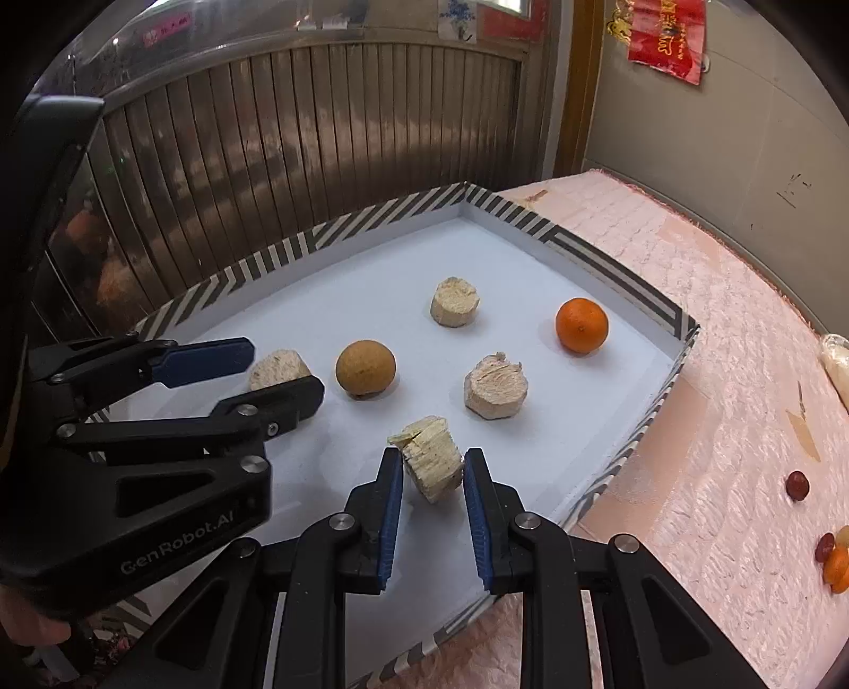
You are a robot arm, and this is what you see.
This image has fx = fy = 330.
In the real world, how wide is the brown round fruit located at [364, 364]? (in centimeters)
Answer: 2.8 centimeters wide.
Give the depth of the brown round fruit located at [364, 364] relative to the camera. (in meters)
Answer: Somewhere near 0.144 meters.
